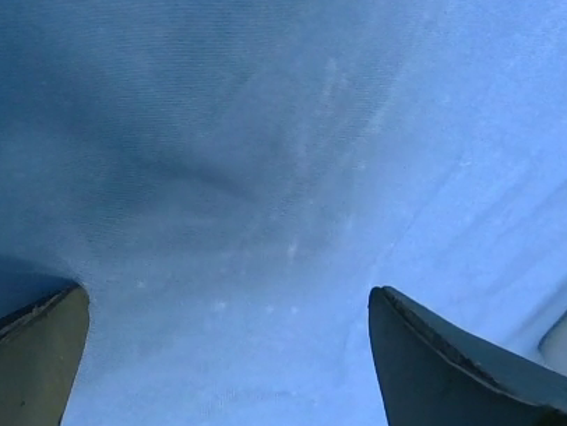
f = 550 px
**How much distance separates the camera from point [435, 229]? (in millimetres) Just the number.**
195

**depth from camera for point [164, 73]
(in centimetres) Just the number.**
11.5

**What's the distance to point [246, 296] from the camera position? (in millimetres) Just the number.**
174

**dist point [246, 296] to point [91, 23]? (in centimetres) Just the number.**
9.8

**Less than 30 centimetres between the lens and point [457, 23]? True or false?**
True

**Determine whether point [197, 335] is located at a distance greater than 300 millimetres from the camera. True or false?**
False

